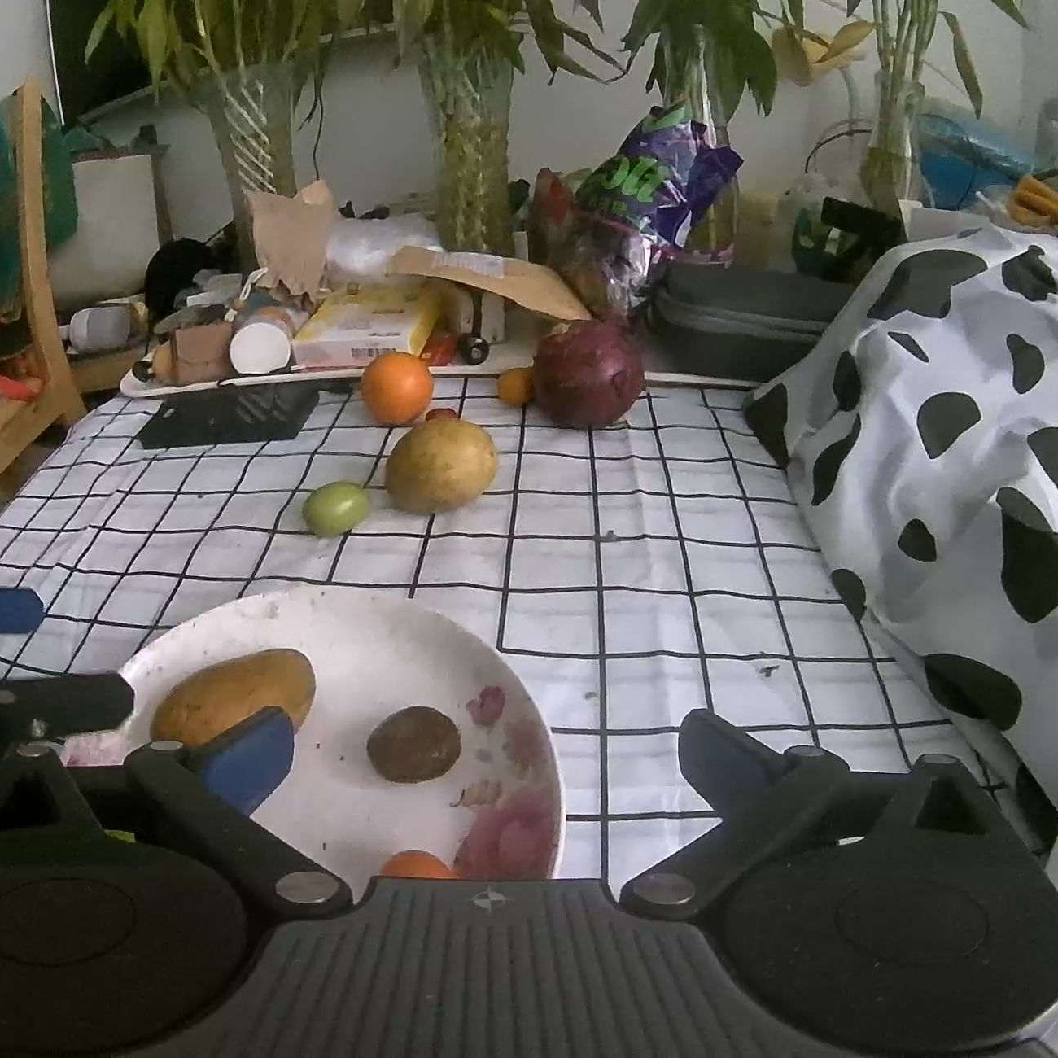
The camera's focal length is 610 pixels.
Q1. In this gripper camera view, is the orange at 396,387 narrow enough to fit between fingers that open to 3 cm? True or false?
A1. False

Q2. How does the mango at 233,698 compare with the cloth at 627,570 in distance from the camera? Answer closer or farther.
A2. Closer

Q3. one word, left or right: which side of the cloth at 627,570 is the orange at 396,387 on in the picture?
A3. Left

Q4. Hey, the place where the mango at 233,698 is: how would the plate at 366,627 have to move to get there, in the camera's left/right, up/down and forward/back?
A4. Left 4 cm, down 2 cm, back 5 cm

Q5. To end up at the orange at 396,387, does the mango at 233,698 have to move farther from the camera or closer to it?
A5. Farther

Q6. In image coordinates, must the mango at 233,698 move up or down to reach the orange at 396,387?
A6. Up

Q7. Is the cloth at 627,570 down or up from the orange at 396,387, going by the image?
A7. Down

